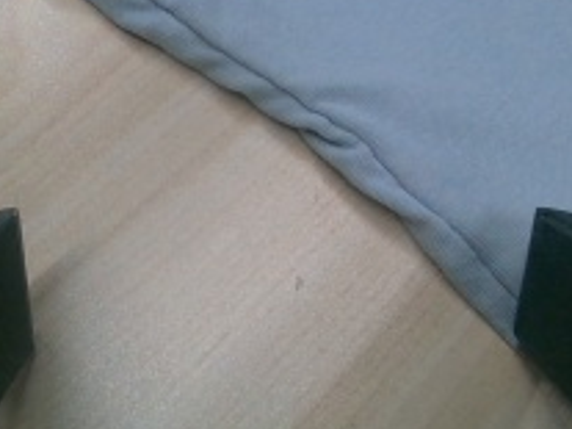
| the point at (x=200, y=184) distance from lens | 114 mm |
| the point at (x=493, y=197) distance from the point at (x=410, y=31) | 42 mm |
| depth of the point at (x=302, y=175) | 117 mm |
| camera-to-point at (x=515, y=178) distance | 119 mm |
| the point at (x=493, y=197) depth estimate | 116 mm |
| the point at (x=200, y=184) ↔ the point at (x=263, y=222) distance | 14 mm |
